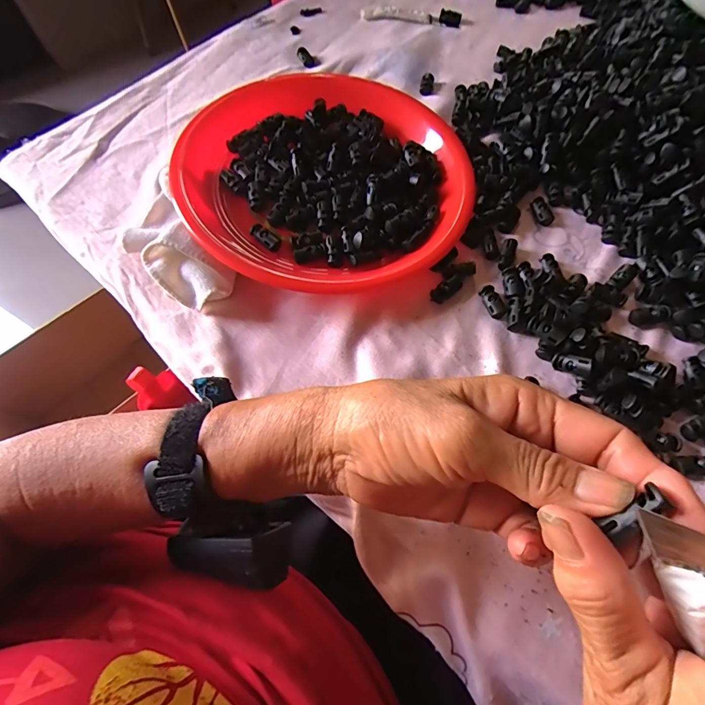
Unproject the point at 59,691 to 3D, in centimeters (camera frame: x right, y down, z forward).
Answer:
(-10.7, 12.3, 14.7)

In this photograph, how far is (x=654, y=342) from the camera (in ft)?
1.02

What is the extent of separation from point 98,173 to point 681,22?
25.30 inches

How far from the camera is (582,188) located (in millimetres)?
365

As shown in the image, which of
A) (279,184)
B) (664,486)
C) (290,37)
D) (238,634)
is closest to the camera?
(664,486)

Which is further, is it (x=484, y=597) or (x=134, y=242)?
(x=134, y=242)

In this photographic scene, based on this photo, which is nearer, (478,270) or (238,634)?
(238,634)

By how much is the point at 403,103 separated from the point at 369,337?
25.7 cm

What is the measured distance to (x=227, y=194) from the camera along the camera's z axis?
0.36 m

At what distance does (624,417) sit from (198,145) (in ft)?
1.34

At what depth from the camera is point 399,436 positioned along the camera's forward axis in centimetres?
16.0

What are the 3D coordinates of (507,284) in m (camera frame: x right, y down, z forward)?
(0.128, -0.056, 0.332)

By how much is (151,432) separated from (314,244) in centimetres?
19.7

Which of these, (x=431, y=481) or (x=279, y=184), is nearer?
(x=431, y=481)

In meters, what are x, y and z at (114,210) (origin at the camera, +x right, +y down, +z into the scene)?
(-0.225, -0.135, 0.382)

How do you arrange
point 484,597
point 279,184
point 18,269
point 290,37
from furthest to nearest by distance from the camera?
point 18,269 > point 290,37 > point 279,184 > point 484,597

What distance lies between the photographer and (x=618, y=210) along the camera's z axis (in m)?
0.36

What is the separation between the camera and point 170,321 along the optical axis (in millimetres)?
328

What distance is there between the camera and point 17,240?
1.00 m

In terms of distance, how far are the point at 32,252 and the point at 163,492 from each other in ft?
3.79

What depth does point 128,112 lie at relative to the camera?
1.436 ft

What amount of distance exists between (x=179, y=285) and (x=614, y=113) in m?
0.41

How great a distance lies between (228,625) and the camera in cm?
21.4
